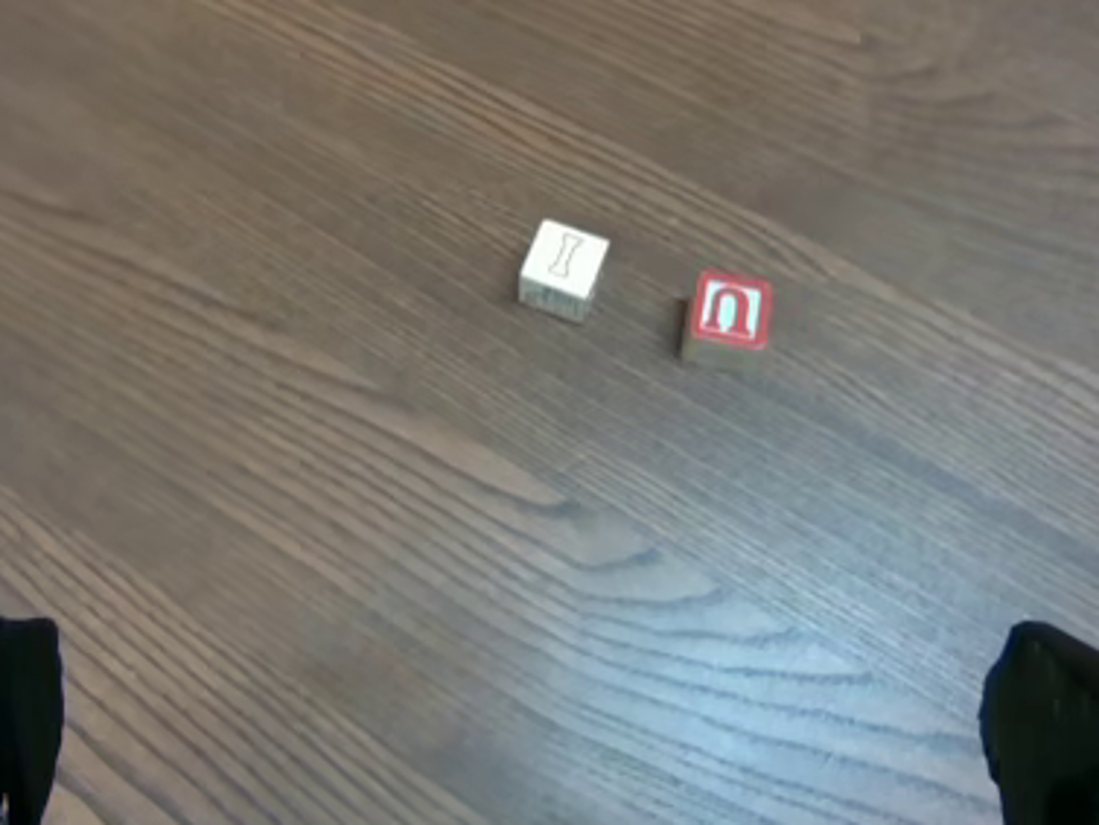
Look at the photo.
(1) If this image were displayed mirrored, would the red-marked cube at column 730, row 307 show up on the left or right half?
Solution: left
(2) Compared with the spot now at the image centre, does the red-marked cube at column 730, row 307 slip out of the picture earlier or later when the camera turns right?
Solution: later
